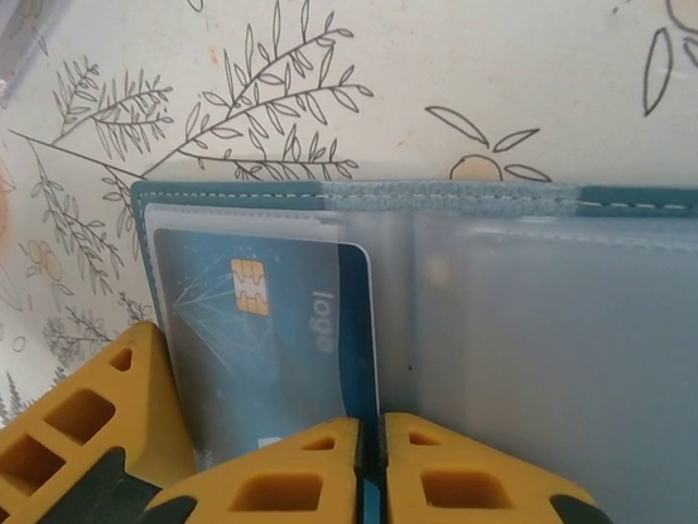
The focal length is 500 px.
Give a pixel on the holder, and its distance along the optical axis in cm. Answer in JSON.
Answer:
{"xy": [569, 361], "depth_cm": 7.5}

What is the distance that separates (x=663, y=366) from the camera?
68mm

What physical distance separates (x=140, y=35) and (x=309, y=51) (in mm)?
48

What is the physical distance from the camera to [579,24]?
0.065 metres

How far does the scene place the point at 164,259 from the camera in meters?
0.113

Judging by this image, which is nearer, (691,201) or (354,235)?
(691,201)

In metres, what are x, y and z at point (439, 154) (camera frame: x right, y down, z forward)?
(0.015, -0.018, 0.081)

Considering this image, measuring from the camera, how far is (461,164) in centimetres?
7.9

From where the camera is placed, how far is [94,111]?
130 millimetres

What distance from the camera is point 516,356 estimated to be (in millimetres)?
80

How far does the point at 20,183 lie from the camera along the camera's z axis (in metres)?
0.160

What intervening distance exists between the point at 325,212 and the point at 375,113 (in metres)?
0.020

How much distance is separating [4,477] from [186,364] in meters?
0.039

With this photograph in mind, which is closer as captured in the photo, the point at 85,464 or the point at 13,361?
the point at 85,464

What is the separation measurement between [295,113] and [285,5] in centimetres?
1.9

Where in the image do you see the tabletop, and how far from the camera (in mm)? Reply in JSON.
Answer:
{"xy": [468, 58], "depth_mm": 74}

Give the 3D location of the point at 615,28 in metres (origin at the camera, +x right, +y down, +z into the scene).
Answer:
(0.035, -0.031, 0.063)

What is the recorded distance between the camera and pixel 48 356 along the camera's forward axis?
179 millimetres

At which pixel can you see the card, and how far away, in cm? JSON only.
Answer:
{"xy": [279, 336], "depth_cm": 10.0}

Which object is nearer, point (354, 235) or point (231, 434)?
point (354, 235)
